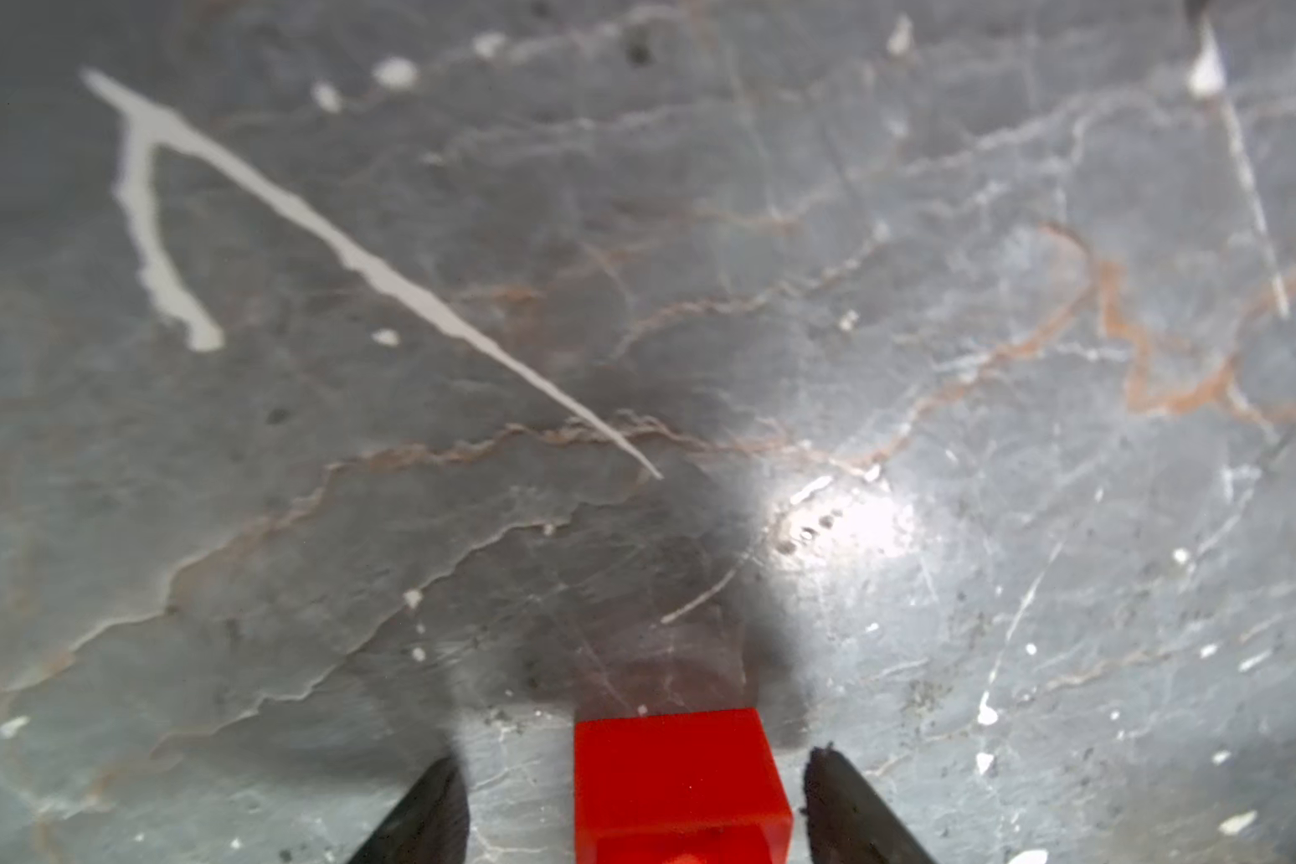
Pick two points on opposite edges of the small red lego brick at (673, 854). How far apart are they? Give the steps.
Real size: about 3.1 cm
Endpoints: (576, 854), (786, 854)
Size in the image = 786 - 576 = 210 px
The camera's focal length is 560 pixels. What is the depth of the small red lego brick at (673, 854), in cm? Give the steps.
Depth = focal length * real size / size in the image = 560 * 3.1 / 210 = 8.3 cm
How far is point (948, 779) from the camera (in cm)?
11.1
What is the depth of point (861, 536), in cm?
8.4
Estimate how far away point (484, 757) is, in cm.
9.4
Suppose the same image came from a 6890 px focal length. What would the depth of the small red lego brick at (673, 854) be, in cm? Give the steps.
Depth = focal length * real size / size in the image = 6890 * 3.1 / 210 = 101.7 cm
